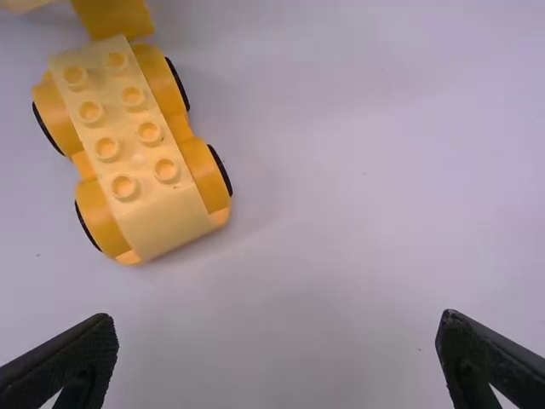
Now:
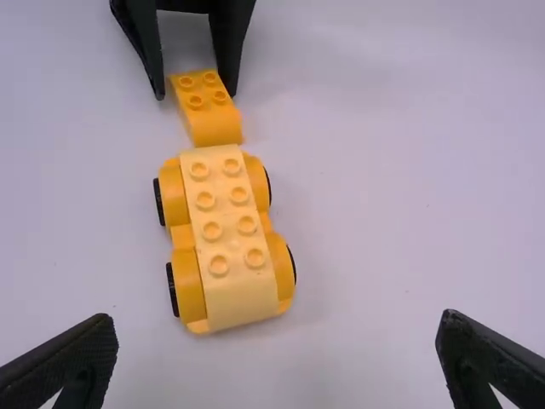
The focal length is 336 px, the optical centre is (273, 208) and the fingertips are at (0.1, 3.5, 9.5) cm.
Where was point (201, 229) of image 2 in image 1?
[94, 149]
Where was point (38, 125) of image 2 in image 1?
out of view
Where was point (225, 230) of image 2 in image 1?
[123, 144]
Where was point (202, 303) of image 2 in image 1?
[121, 234]
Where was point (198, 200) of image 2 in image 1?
[82, 115]
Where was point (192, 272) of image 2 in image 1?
[101, 202]
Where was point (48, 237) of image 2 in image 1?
out of view
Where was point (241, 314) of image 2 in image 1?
[170, 236]
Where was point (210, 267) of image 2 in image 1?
[114, 191]
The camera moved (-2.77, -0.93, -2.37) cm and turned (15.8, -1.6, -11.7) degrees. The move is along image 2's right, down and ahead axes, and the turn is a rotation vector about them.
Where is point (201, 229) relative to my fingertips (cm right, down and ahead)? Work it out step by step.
In image 1: (94, 149)
Lens distortion: small
Without the rotation = (94, 149) rotated by (-15.8, 1.6, 11.7) degrees = (116, 209)
Shift in x = 116 - 201 = -85 px
Pixels from centre = 116 - 273 = -157 px
Depth = (focal length * move right - pixels from centre * move ahead) / shift = (336 * (-2.77) - (-157) * (-2.37)) / (-85) = (-930.72 - 372.09) / (-85) = -1302.81 / (-85) = 15.3 cm
Right of the camera = (x - centre x) * depth / focal length = (201 - 273) * 15.3 / 336 = -3.3 cm
Down from the camera = (y - centre y) * depth / focal length = (229 - 208) * 15.3 / 336 = 1.0 cm
From the fingertips = (right, down, depth) - fingertips = (-3.3, 1.0, 15.3) - (0.1, 3.5, 9.5) = (-3.4, -2.5, 5.8) cm
If I closed now, would that point be between the fingertips? no
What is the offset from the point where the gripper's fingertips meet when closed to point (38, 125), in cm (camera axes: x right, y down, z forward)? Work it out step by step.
In image 1: out of view, so can't triangulate
Depth: about 20.2 cm
Right of the camera: about -14.4 cm
Down from the camera: about -5.1 cm
From the fingertips = (right, down, depth) - fingertips = (-14.4, -5.1, 20.2) - (0.1, 3.5, 9.5) = (-14.5, -8.6, 10.7) cm
If I closed now, would that point be between the fingertips? no
